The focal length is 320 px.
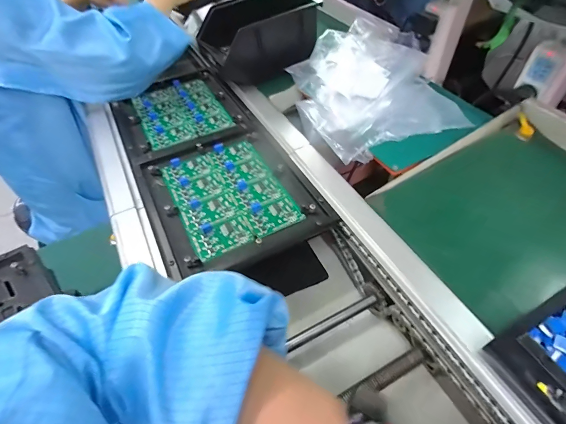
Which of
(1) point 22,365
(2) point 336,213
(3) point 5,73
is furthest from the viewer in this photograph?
(3) point 5,73

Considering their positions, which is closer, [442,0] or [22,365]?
[22,365]

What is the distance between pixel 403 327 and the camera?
1.356 ft

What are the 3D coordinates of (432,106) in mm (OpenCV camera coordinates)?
(261, -184, 566)

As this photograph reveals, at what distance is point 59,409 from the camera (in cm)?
14.9

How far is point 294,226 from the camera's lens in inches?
17.80

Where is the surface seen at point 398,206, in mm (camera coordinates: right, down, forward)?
(157, -8, 443)

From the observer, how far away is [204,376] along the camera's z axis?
0.18 metres

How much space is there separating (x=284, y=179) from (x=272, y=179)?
2.0cm

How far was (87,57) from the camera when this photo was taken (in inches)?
21.69

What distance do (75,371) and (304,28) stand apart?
686 mm

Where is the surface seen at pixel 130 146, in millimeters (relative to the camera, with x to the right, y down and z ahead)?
(-267, -115, 570)

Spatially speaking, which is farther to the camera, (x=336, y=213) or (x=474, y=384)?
(x=336, y=213)

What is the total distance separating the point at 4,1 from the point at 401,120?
0.66 meters

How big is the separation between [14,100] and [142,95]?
0.23 meters

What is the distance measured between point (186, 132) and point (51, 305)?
455mm

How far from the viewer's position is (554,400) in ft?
0.87

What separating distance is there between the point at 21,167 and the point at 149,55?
36.6cm

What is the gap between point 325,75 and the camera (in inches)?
25.27

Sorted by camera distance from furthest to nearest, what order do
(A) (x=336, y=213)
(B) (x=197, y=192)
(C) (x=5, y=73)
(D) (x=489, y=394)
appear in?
1. (C) (x=5, y=73)
2. (B) (x=197, y=192)
3. (A) (x=336, y=213)
4. (D) (x=489, y=394)

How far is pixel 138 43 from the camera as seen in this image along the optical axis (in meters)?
0.58

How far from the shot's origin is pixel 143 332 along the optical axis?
0.626ft

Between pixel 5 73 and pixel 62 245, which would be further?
pixel 62 245
